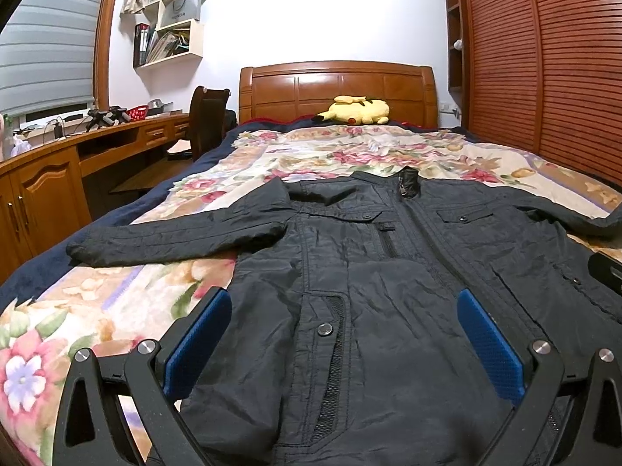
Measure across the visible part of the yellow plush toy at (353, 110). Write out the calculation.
Actual span: about 39.3 cm
Opposite edges: (328, 108), (389, 113)
Span in the image = sqrt((389 - 328)^2 + (113 - 108)^2) = 61 px
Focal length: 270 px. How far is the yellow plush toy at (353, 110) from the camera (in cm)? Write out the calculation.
Depth = focal length * actual span / span in the image = 270 * 39.3 / 61 = 174.0 cm
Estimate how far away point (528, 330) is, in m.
0.197
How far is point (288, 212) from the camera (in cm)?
43.8
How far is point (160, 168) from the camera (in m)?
1.233
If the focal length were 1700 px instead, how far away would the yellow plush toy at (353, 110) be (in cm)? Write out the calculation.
Depth = focal length * actual span / span in the image = 1700 * 39.3 / 61 = 1095.2 cm
